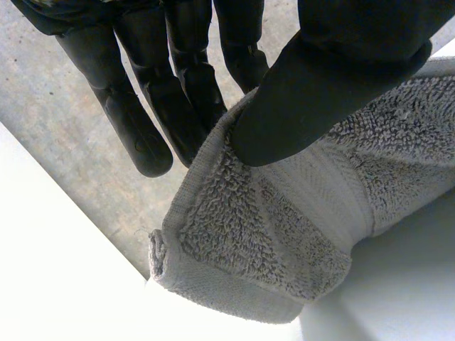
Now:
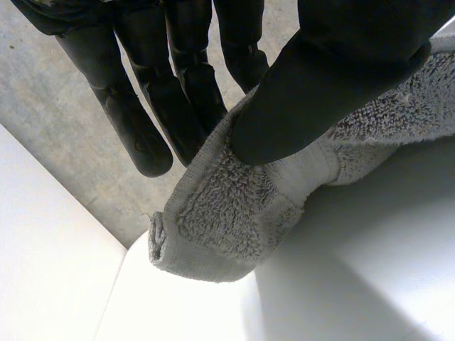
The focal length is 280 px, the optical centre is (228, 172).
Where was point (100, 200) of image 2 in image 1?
[122, 232]
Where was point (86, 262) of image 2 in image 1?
[111, 294]
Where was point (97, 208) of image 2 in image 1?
[119, 239]
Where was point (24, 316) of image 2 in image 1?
out of view
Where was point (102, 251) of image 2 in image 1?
[124, 283]
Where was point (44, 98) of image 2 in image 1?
[76, 138]
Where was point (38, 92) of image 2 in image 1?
[71, 132]
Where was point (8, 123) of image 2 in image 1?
[42, 160]
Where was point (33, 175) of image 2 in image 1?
[63, 210]
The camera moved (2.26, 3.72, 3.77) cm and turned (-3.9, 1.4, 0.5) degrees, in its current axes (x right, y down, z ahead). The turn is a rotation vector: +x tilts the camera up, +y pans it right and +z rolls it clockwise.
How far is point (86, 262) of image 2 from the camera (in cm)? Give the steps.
Match in image 1: (111, 294)
Lens distortion: small
Corrected for the turn = (111, 294) rotated by (3.9, -1.4, -0.5) degrees = (107, 274)
Parallax in x = 107 - 86 = 21 px
Pixels from centre = 107 - 228 = -121 px
Depth = (focal length · move right - pixels from centre · move ahead) / parallax = (280 · 2.26 - (-121) · 3.77) / 21 = (632.8 - (-456.17)) / 21 = 1088.97 / 21 = 51.9 cm
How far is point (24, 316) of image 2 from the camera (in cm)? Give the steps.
Match in image 1: out of view, so can't triangulate
Depth by eye ≈ 34.8 cm
